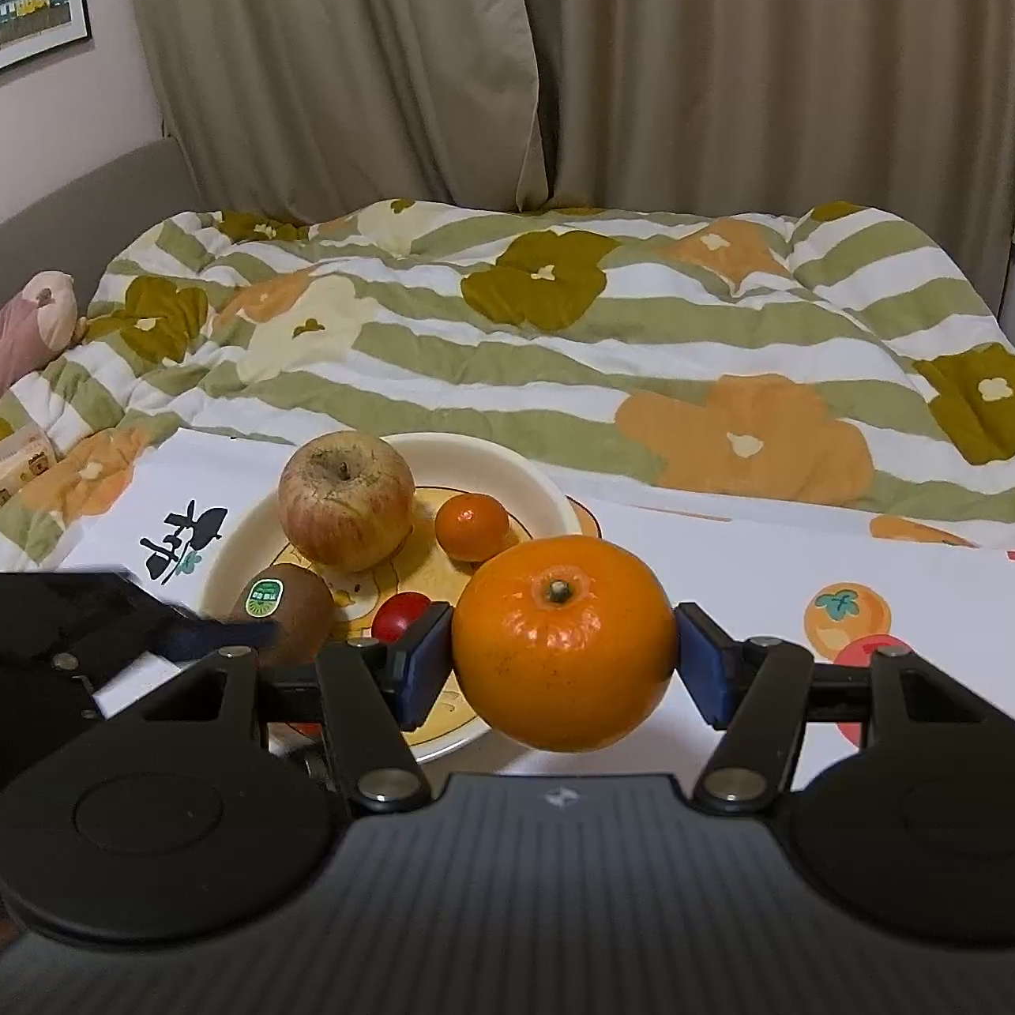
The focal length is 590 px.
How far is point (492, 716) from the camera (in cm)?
11.7
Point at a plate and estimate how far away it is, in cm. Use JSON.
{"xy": [451, 464], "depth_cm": 32.7}
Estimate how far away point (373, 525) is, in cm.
26.3
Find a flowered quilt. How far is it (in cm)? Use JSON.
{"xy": [666, 360], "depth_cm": 71.5}
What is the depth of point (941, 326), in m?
0.72
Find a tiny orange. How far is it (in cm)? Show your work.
Position in the image: (472, 524)
Opposite edges: (434, 531), (509, 524)
Apparent size = √((509 - 434)² + (531 - 524)²) = 75 px
Real size ≈ 3.7 cm
Distance from the camera = focal length · real size / apparent size = 590 · 3.7 / 75 = 29.1 cm
